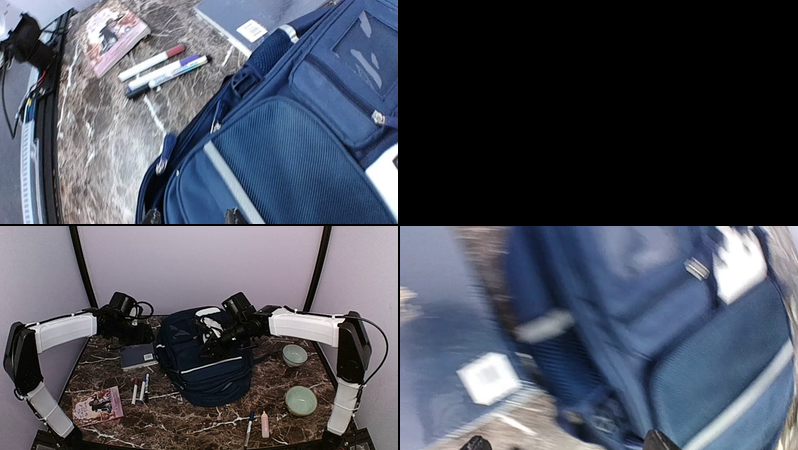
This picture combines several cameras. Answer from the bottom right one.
my fingertips and the dark hardcover book at pixel (422, 336): how far apart?
a. 6 inches
b. 9 inches
-> a. 6 inches
